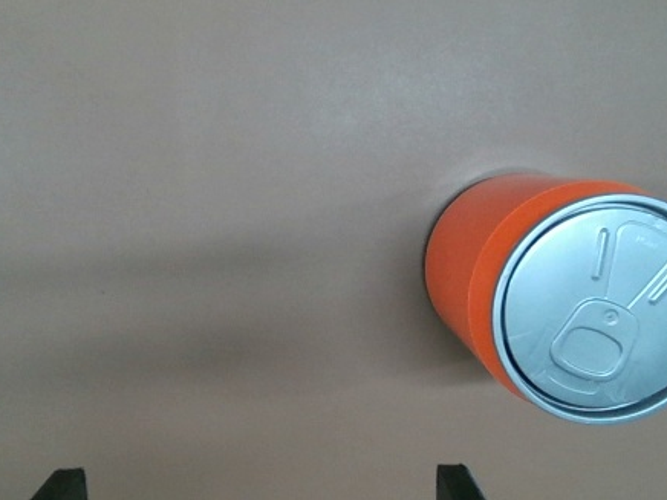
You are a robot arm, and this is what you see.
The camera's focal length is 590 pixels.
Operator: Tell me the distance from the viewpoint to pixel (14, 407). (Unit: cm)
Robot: 62.8 cm
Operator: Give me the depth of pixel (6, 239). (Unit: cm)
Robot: 59.8 cm
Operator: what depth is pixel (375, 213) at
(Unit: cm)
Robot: 61.0 cm
